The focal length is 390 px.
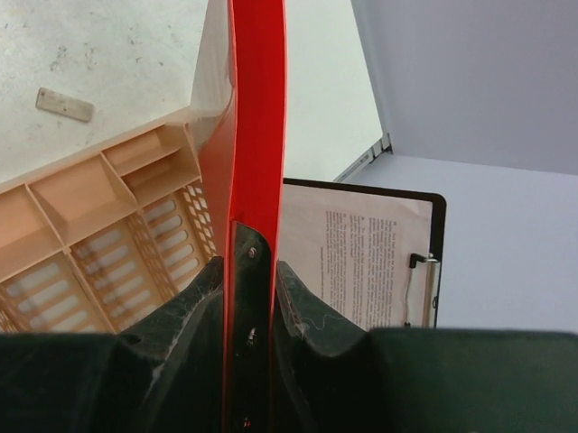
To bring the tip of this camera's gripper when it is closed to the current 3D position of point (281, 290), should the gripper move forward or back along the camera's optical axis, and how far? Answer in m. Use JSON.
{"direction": "back", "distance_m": 0.045}

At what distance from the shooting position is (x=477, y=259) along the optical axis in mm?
573

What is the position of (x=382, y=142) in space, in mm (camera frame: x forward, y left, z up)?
(827, -191, 152)

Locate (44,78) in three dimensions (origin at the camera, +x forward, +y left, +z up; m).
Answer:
(0.386, 0.255, 0.144)

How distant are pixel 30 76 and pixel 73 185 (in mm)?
118

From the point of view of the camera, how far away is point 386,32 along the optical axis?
69.1cm

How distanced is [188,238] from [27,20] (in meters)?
0.31

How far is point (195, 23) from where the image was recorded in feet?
1.59

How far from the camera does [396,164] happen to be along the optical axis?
0.83m

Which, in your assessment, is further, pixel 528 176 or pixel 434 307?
pixel 528 176

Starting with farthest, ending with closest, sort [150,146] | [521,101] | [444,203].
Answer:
[521,101] > [150,146] > [444,203]

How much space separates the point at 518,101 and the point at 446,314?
1.146 feet

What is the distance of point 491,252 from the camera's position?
0.58m

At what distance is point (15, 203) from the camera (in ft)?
1.26

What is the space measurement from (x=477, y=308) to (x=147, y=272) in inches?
16.81

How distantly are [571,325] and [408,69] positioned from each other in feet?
1.53

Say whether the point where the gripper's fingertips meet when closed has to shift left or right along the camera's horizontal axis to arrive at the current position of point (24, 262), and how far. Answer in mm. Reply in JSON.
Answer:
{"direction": "left", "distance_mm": 229}

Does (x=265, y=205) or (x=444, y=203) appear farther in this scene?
(x=444, y=203)

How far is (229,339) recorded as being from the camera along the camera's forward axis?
0.316ft

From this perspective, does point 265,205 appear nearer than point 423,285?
Yes

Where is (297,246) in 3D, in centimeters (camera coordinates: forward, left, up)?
(48.6, -1.0, -3.7)

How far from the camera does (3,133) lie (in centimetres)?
37.1

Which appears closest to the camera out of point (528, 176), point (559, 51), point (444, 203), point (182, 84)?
point (444, 203)

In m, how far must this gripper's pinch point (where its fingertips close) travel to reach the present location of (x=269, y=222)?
0.06

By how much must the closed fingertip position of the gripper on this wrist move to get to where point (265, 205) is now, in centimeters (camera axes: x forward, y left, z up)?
(-5.1, -1.0, 2.1)

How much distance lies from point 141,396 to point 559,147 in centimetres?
73.6

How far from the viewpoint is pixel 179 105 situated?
494 millimetres
